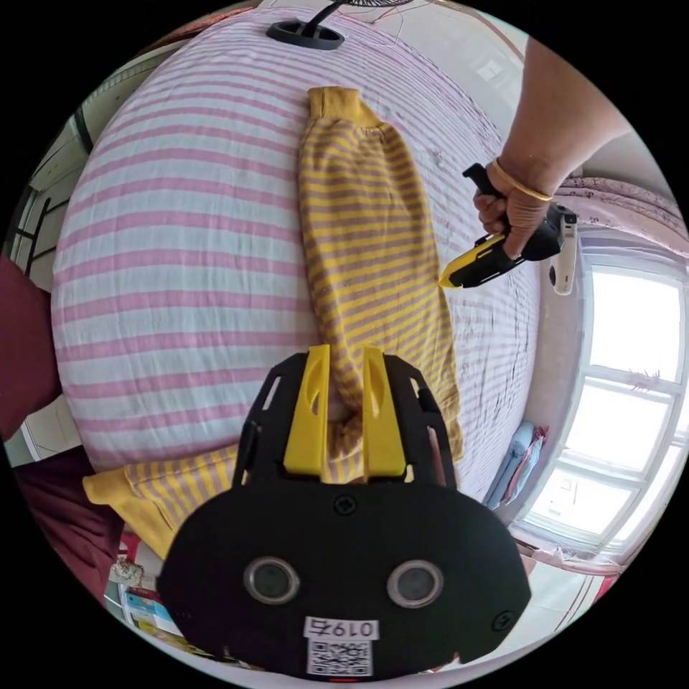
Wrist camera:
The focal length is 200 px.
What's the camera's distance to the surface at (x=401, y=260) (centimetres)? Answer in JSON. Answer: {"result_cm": 26.8}
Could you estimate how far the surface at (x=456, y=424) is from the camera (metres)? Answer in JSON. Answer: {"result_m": 0.446}
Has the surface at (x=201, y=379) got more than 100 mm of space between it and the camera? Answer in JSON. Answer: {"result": true}
